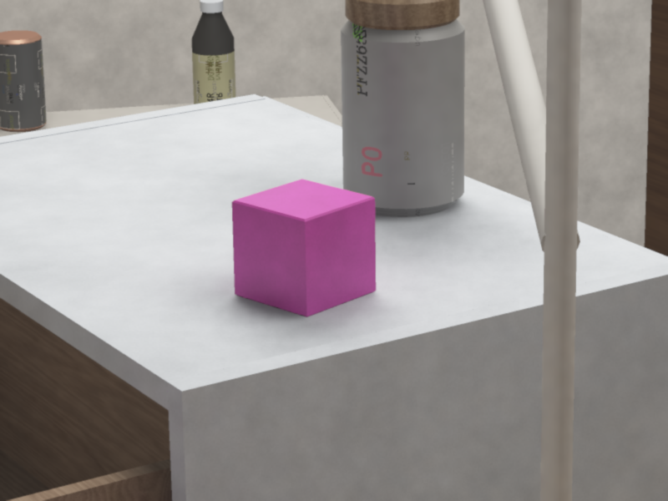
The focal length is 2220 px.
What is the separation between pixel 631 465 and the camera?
1.026 metres

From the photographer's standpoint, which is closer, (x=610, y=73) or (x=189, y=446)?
(x=189, y=446)

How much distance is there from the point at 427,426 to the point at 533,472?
0.224 feet

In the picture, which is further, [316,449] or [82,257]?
[82,257]

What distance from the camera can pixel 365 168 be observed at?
1090mm

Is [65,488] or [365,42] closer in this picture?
[65,488]

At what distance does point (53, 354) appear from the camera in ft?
3.698

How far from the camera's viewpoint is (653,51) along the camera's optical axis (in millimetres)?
1516

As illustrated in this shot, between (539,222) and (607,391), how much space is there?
9.81 inches

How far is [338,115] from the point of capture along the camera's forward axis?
2932mm

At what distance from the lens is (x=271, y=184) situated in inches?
45.40

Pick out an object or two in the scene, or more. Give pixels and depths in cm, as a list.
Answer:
- block (304, 246): 95.0 cm

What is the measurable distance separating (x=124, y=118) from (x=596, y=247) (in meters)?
0.349

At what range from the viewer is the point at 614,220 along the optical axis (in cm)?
393.3

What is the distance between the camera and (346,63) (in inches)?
42.73

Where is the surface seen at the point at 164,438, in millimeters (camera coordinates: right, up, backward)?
(-79, -88, -1031)

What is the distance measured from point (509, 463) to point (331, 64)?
279.8 cm

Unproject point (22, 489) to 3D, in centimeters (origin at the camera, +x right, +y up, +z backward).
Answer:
(-16.3, -12.6, -116.4)
